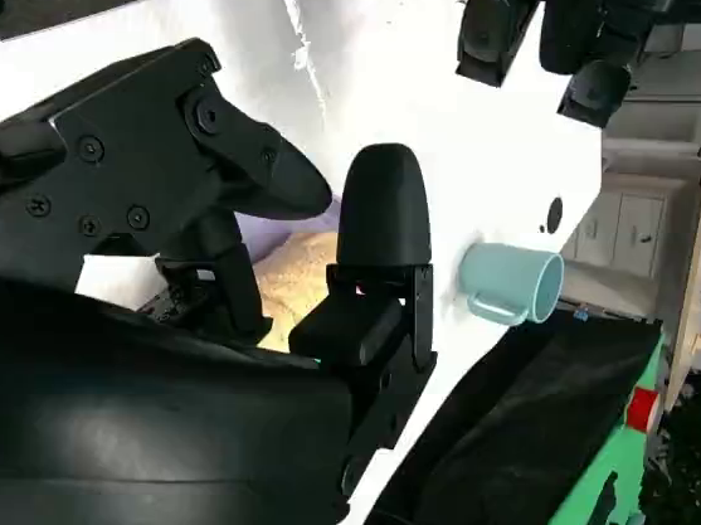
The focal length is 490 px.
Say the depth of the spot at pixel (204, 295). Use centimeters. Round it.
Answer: Estimated at 14 cm.
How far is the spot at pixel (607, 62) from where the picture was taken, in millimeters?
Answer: Estimated at 197 mm.
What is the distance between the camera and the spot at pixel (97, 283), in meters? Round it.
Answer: 0.26 m from the camera.
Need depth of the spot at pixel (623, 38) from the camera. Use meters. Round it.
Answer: 0.19 m from the camera.
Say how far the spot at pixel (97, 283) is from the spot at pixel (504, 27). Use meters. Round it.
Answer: roughly 0.23 m
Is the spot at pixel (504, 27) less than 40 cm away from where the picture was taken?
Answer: yes
